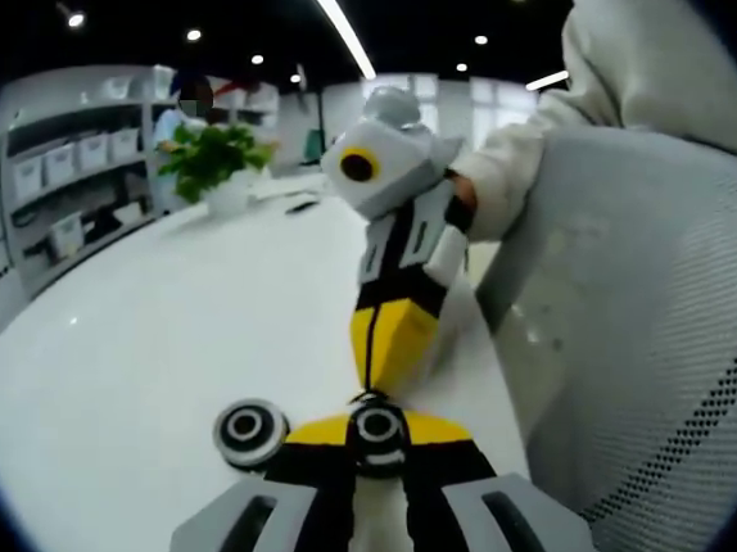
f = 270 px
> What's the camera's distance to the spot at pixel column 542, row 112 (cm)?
22.7cm.
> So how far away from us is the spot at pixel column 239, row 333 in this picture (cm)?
22.0cm.
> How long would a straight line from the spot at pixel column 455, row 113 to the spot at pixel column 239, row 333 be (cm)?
514.6cm.
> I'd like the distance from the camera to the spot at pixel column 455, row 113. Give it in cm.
409.2cm.
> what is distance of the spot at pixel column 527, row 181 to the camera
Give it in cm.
22.1cm.
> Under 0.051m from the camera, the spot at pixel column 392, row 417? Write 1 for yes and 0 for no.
0
